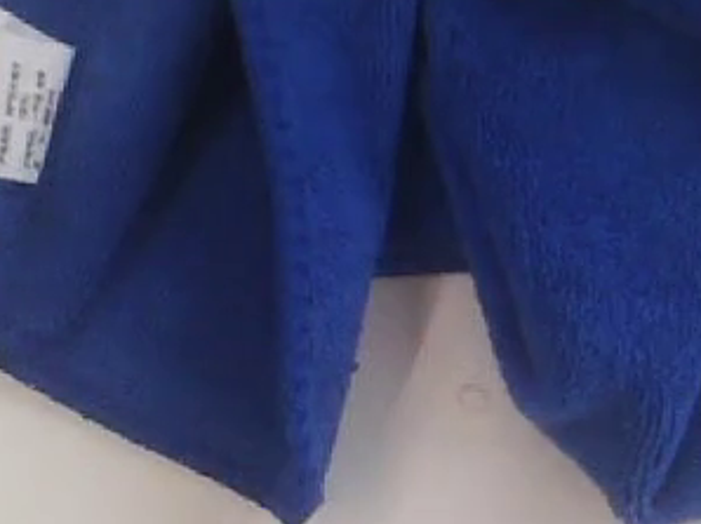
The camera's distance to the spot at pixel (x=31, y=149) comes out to 20.0 cm.
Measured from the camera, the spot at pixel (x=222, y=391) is 21.0 cm away.
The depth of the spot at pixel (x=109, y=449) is 21.6 cm.
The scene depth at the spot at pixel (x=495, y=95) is 20.3 cm.
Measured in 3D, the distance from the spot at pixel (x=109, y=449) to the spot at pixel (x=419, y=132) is 8.3 cm.
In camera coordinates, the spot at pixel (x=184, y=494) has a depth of 21.4 cm.
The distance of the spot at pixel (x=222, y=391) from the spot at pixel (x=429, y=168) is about 5.6 cm.
